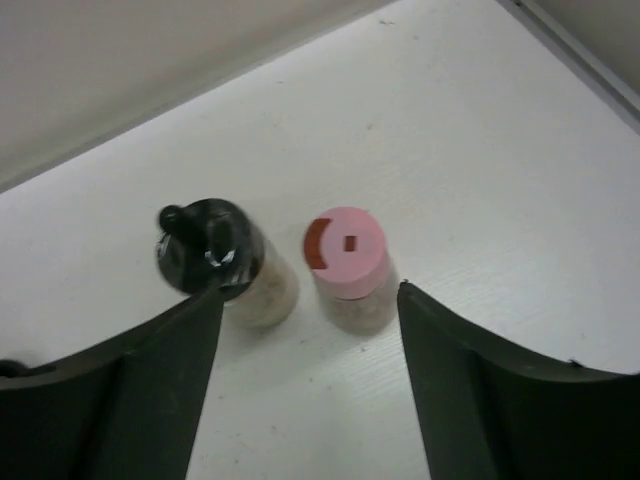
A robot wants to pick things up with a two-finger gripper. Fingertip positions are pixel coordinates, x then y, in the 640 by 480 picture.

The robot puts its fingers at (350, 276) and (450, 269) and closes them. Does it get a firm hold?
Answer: No

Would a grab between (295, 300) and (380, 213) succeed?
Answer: Yes

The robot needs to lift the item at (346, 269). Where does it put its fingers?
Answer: [[297, 280], [402, 245]]

